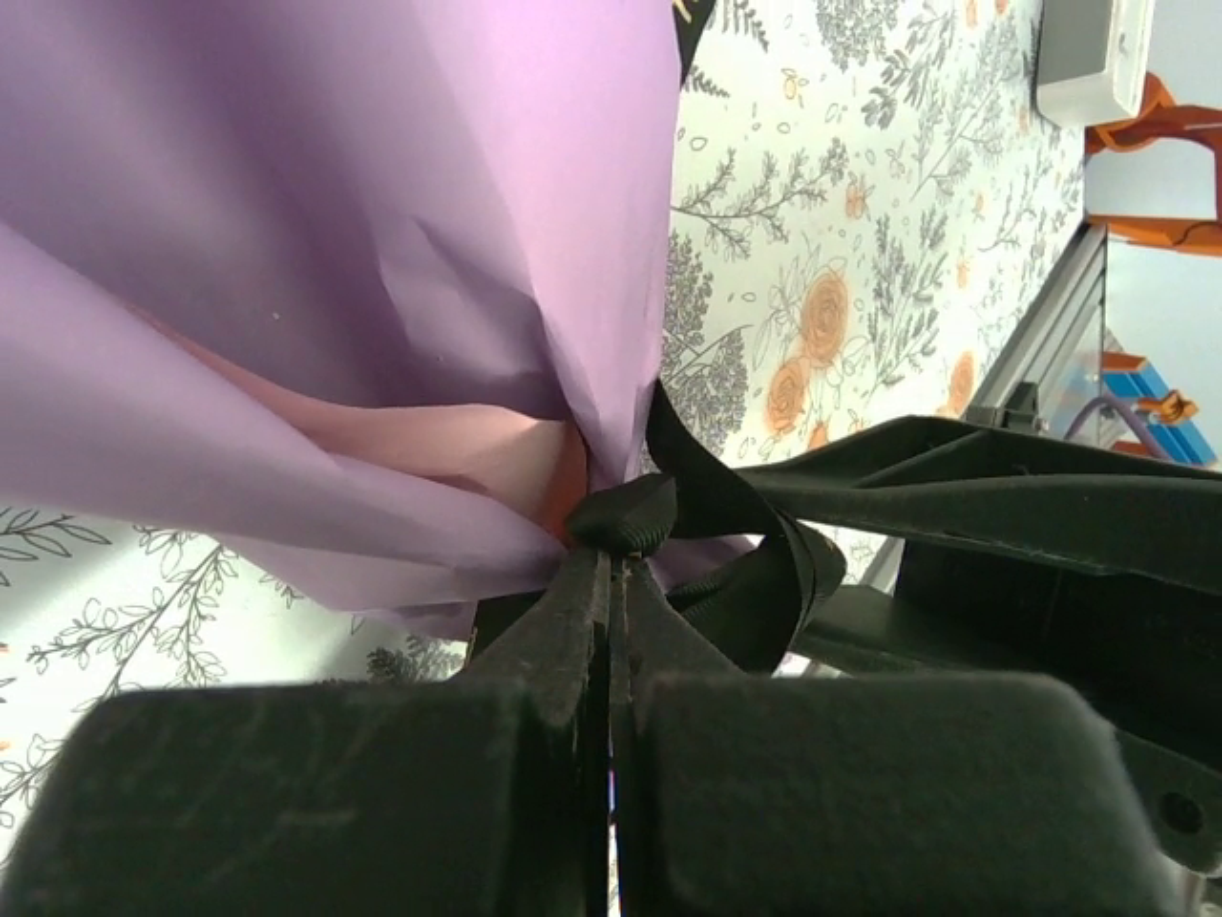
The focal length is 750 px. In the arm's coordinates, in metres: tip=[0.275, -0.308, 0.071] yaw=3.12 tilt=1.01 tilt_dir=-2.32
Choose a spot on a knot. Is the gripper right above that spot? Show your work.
Knot: at (625, 520)
Spot straight below the gripper: (438, 503)
Gap right in the image ≈ -0.008 m, after correcting for the viewing angle (in raw pixels, the point is right of the landing spot)
Gap up in the image ≈ 0.011 m, after correcting for the viewing angle (in raw pixels, the point is below the landing spot)
Image right, in the arm's axes = (cos(yaw), sin(yaw)) = (cos(3.12), sin(3.12)) = (-1.000, 0.022)
Image up, in the arm's axes = (-sin(yaw), cos(yaw)) = (-0.022, -1.000)
Move = gap right × image right + gap up × image up = -0.008 × (-1.000, 0.022) + 0.011 × (-0.022, -1.000) = (0.008, -0.011) m
Goal = tip + move = (0.275, -0.308) + (0.008, -0.011) = (0.283, -0.319) m
Length of the move = √(0.008² + (-0.011)²) = 0.014 m
Lined up (within 0.02 m)? 0.014 < 0.02, so yes
